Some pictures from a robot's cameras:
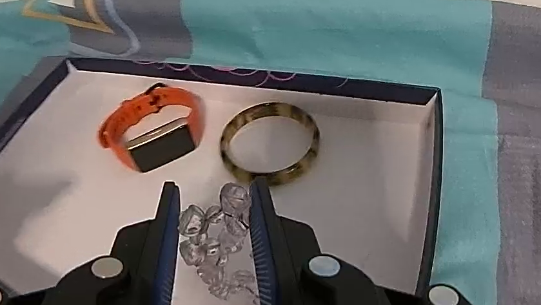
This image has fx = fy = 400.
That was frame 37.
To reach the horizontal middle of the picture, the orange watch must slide right.
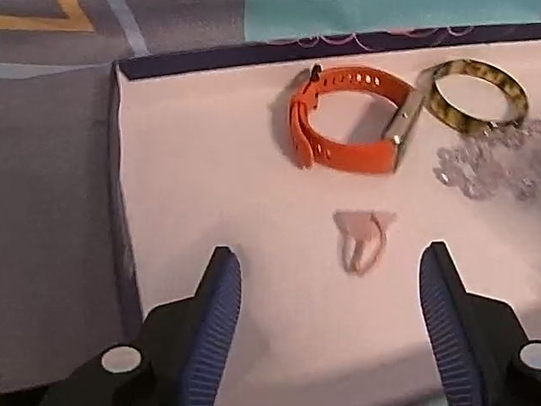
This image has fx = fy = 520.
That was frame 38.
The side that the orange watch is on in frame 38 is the right.
